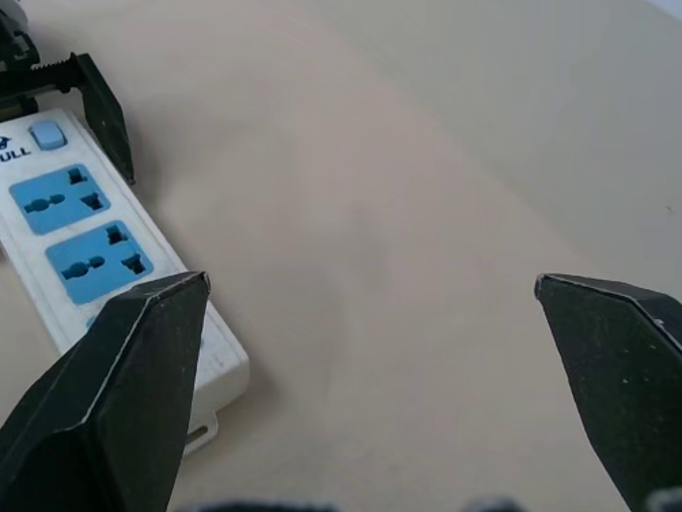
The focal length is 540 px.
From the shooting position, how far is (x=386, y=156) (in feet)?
1.107

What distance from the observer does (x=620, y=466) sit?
0.079 m

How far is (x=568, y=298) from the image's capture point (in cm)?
9.2

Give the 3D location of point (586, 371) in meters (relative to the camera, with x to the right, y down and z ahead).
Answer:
(0.040, 0.019, 0.087)

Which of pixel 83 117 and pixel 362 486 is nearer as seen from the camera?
pixel 362 486

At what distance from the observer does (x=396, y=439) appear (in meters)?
0.228

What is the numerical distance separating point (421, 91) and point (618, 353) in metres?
0.345

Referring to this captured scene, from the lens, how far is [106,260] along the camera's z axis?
22.1cm

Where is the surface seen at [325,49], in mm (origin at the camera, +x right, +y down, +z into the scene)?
(-12, -158, 403)

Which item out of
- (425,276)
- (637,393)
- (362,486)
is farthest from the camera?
(425,276)

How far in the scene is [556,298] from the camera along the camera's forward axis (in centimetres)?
9.7

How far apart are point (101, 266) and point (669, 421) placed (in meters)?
0.206

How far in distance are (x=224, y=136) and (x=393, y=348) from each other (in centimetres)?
16.1

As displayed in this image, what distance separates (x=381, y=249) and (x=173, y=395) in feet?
0.704

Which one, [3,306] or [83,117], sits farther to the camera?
[83,117]

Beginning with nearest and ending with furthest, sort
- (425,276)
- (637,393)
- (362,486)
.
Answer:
(637,393) → (362,486) → (425,276)

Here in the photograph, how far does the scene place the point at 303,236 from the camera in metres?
0.283

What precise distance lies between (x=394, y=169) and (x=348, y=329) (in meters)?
0.121

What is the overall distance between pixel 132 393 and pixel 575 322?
2.74 inches

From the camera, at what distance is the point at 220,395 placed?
0.686 feet

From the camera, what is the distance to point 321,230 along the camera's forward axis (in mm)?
289

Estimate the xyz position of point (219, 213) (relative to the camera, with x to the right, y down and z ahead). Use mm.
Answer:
(-64, -22, 281)

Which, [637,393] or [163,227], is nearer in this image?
[637,393]
